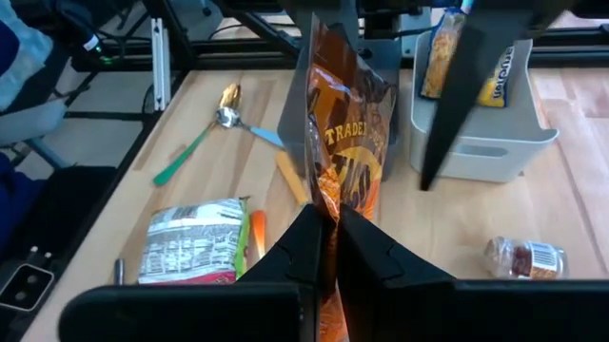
Report the depth value at the orange snack bag near (344, 142).
The depth is 4.2 inches.

Report the depth value at the spot at pixel (105, 258).
The depth is 15.1 inches.

Report the depth value at the spot at pixel (386, 250).
The depth is 2.9 inches.

Report the depth value at the spot at pixel (47, 200).
The depth is 27.2 inches.

Report the depth value at the spot at pixel (206, 168).
The depth is 17.5 inches.

Report the depth value at the spot at pixel (327, 239).
The depth is 3.4 inches.

distance from camera to the spot at pixel (26, 232)?
The camera is 25.3 inches from the spot at pixel (26, 232).

Give me the direct distance from the spot at pixel (352, 66) to the orange snack bag near (344, 142).
Around 1.1 inches, point to point.

